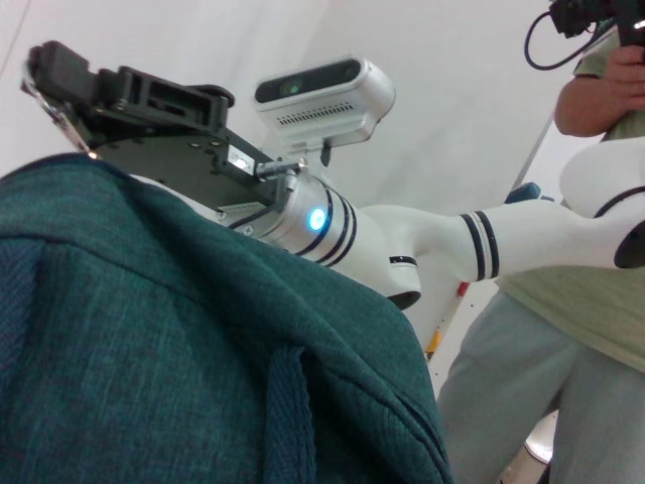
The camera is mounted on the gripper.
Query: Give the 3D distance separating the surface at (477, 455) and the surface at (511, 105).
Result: Around 106 centimetres.
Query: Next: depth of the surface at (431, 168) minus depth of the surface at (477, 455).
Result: Around 70 centimetres.
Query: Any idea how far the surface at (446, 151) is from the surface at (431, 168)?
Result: Around 6 centimetres.
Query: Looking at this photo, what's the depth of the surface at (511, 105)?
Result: Around 175 centimetres.
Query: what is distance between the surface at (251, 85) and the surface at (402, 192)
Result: Around 59 centimetres.
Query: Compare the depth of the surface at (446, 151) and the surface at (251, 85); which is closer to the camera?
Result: The surface at (251, 85).
